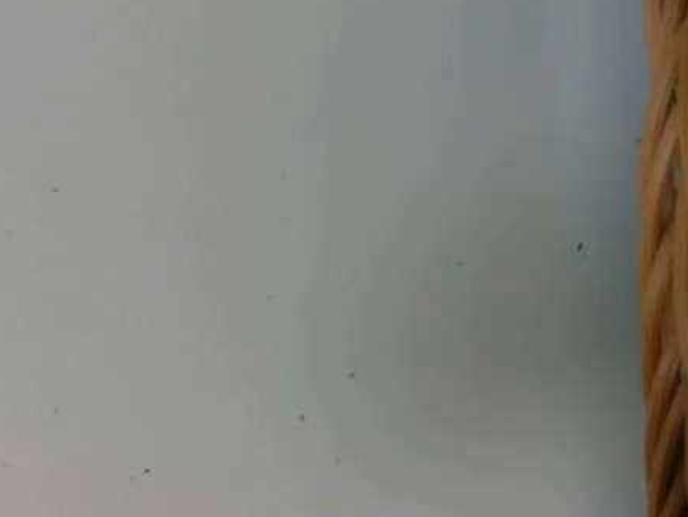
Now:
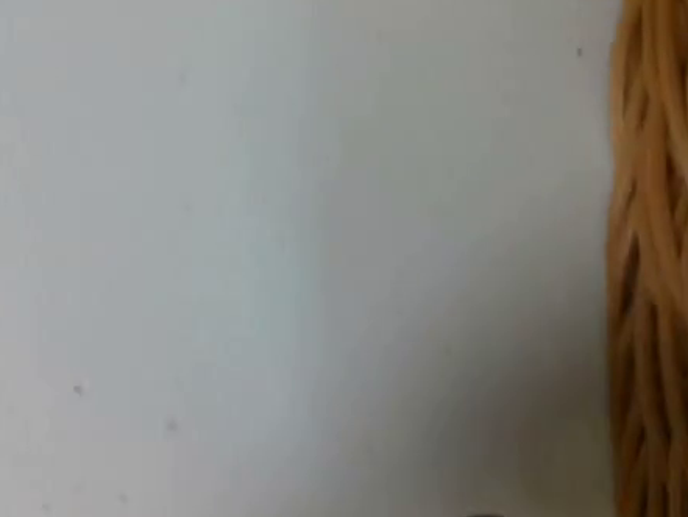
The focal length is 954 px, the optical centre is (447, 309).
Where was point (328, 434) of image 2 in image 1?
[178, 221]
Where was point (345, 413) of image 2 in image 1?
[194, 206]
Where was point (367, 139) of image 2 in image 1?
out of view
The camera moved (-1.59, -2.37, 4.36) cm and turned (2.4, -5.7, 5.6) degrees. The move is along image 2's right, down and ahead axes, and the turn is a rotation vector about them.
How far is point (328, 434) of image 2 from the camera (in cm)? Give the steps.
Same point in image 1: (178, 221)
Lens distortion: small
Without the rotation = (178, 221) rotated by (-2.4, 5.7, -5.6) degrees = (273, 284)
Parallax in y = 284 - 434 = -150 px
Pixels from centre = 284 - 309 = -25 px
Depth = (focal length × move down - pixels from centre × move ahead) / parallax = (954 × (-2.37) - (-25) × 4.36) / (-150) = (-2260.98 - (-109)) / (-150) = -2151.98 / (-150) = 14.3 cm
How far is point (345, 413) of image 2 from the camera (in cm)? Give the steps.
Same point in image 1: (194, 206)
Lens distortion: small
Without the rotation = (194, 206) rotated by (-2.4, 5.7, -5.6) degrees = (287, 268)
Parallax in y = 268 - 413 = -145 px
Pixels from centre = 268 - 309 = -41 px
Depth = (focal length × move down - pixels from centre × move ahead) / parallax = (954 × (-2.37) - (-41) × 4.36) / (-145) = (-2260.98 - (-178.76)) / (-145) = -2082.22 / (-145) = 14.4 cm
